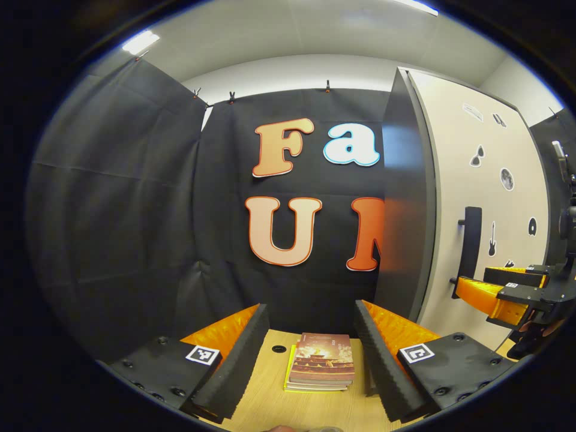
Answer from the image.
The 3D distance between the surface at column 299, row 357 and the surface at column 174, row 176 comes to 91.2 cm.
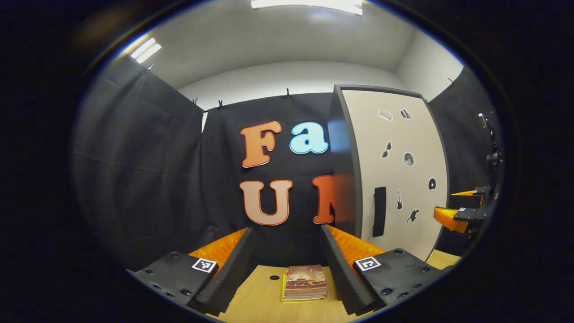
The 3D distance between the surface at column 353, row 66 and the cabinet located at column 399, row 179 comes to 225.5 cm.
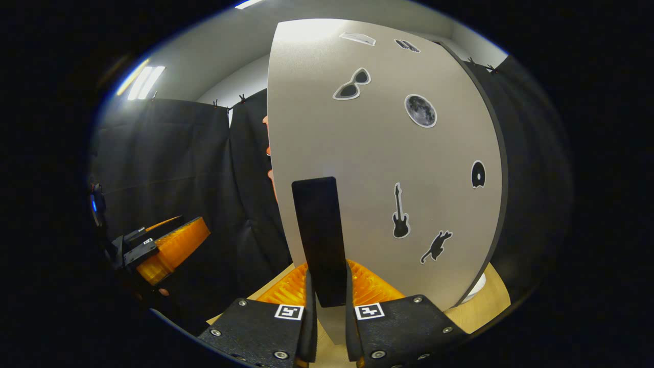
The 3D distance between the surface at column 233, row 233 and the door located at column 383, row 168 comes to 98.6 cm.
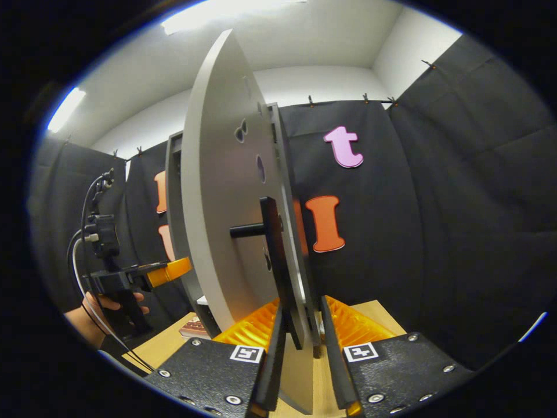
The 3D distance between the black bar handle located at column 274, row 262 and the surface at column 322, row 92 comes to 137.6 cm.
